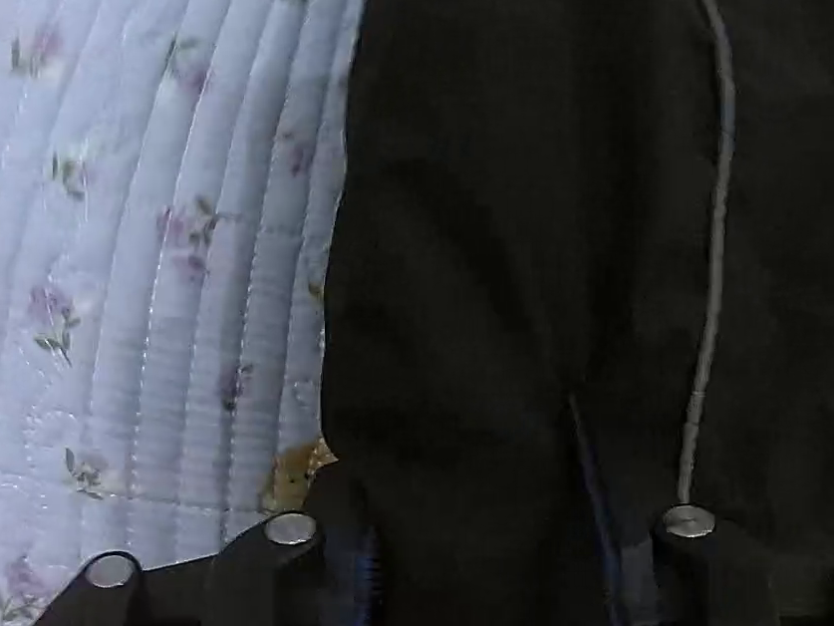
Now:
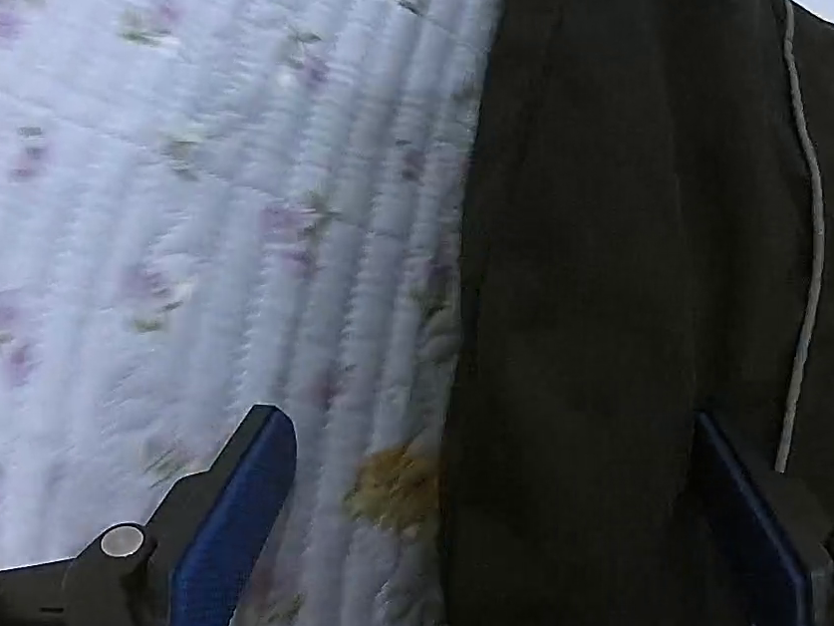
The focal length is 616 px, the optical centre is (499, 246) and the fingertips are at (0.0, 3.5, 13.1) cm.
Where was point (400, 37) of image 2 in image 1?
[283, 30]
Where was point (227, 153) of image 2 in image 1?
[117, 168]
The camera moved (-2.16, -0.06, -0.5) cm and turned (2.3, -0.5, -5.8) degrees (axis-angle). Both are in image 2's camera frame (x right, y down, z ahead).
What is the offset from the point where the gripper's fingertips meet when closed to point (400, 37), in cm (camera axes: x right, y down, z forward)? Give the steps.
In image 1: (283, 30)
Lens distortion: too large to triangulate
Depth ≈ 14.5 cm
Right of the camera ≈ -2.5 cm
Down from the camera ≈ -5.2 cm
Offset = (right, down, depth) - fingertips = (-2.5, -5.2, 14.5) - (0.0, 3.5, 13.1) = (-2.5, -8.7, 1.4) cm
If I closed now, would that point be between the fingertips? no
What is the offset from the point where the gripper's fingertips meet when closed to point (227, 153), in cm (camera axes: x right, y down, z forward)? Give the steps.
In image 1: (117, 168)
Lens distortion: too large to triangulate
Depth ≈ 11.5 cm
Right of the camera ≈ -5.5 cm
Down from the camera ≈ -1.9 cm
Offset = (right, down, depth) - fingertips = (-5.5, -1.9, 11.5) - (0.0, 3.5, 13.1) = (-5.5, -5.4, -1.6) cm
If I closed now, would that point be between the fingertips? no
